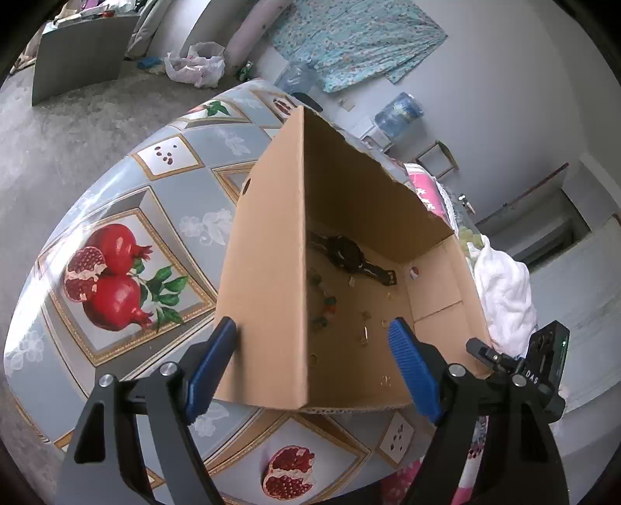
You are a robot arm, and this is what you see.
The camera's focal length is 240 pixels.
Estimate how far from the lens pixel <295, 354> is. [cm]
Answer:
Roughly 7.5 cm.
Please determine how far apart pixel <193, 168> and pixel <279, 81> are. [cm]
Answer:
Straight line: 178.7 cm.
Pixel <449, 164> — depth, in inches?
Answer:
76.6 in, roughly.
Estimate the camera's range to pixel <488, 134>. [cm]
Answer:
Around 157.0 cm.
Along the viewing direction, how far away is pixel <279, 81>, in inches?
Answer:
About 56.9 in.
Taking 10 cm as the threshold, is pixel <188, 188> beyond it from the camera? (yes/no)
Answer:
yes
